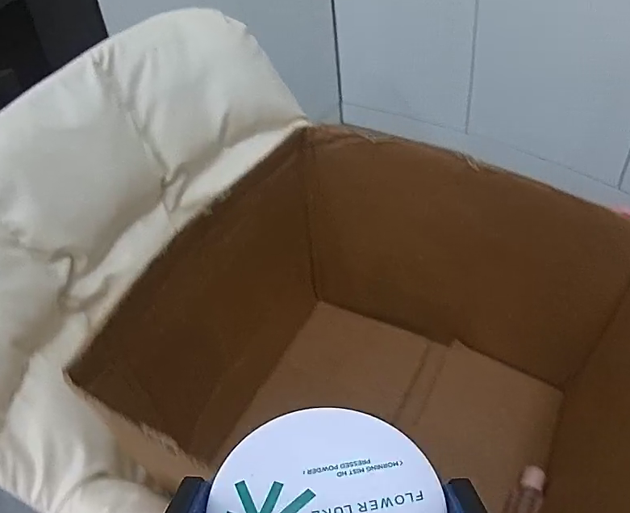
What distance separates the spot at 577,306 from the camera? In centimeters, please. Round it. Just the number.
37

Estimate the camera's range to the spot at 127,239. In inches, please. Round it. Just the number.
18

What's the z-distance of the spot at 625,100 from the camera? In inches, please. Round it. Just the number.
41

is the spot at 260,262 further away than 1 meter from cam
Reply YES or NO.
NO

